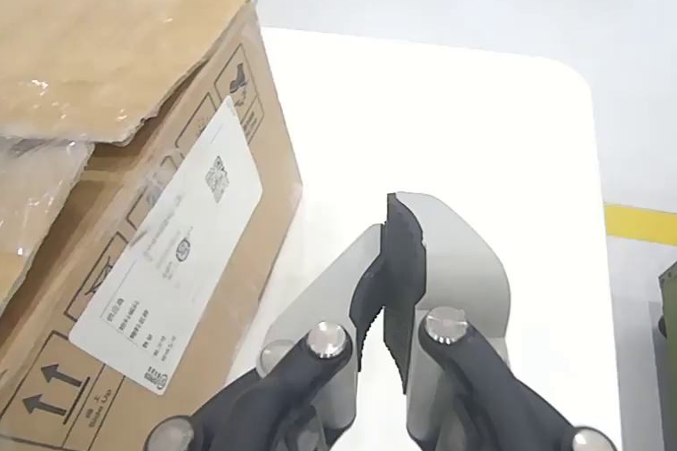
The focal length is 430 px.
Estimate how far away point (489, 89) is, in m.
0.415
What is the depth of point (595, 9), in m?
1.566
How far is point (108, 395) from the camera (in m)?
0.166
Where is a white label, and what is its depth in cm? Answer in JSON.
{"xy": [141, 320], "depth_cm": 17.9}
